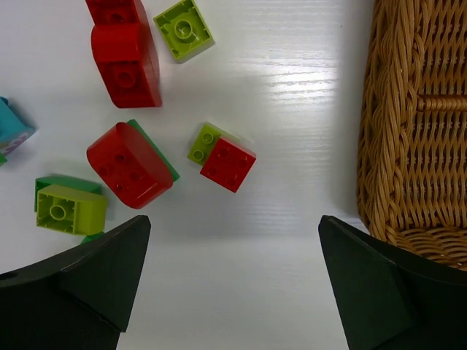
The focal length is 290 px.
- Scanning the picture left to right like English text, which would you reach first, the red curved brick at (128, 164) or the lime brick at (204, 144)?
- The red curved brick
- Hit the red curved brick at (128, 164) sideways toward the farthest side edge of the frame. Which way is that, left or right?
- Right
- To blur out the part of the wicker tray at (387, 146) for privacy, which half of the image can stay sharp, right or left?
- Left
